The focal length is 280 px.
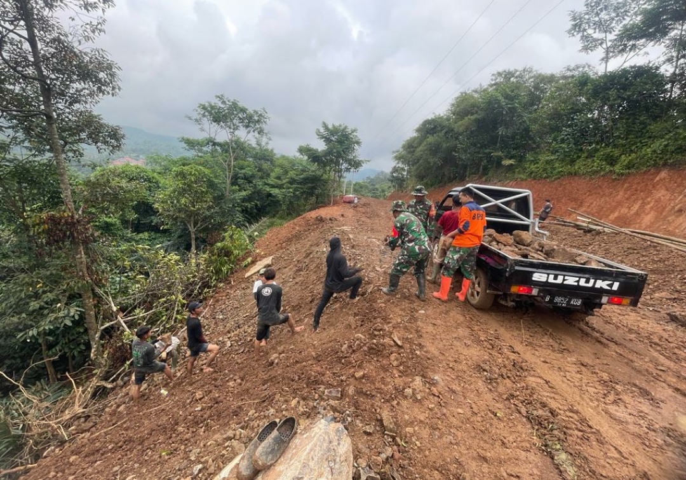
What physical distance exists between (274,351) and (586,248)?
10333mm

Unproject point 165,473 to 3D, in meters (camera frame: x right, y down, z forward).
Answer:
(-1.69, 2.23, 2.68)

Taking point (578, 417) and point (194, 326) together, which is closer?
point (578, 417)

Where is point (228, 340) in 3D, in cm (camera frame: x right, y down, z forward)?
(-222, 194, 544)

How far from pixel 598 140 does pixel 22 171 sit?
20862 mm

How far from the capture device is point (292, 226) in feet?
43.0

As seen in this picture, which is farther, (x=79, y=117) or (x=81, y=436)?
(x=79, y=117)

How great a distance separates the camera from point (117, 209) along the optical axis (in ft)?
23.0

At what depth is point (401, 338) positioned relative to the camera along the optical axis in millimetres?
3365

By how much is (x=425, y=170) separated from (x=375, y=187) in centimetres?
2518

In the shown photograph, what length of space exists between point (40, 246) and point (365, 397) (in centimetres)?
768

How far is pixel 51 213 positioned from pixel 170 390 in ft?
14.5

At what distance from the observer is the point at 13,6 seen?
5305mm

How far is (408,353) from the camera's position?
10.3 feet

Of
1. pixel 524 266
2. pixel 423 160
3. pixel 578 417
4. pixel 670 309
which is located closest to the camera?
pixel 578 417

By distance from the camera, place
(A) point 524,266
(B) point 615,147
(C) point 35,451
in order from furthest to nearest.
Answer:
(B) point 615,147 > (C) point 35,451 > (A) point 524,266

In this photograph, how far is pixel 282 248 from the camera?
36.0 feet

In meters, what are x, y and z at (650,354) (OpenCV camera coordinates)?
(4.11, 1.53, 3.74)

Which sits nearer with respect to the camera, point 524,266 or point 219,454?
point 219,454

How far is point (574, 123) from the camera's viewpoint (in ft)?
48.7

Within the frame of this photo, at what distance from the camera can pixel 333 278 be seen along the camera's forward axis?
13.7 feet

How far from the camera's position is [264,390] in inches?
128

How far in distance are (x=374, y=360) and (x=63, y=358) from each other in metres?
8.49
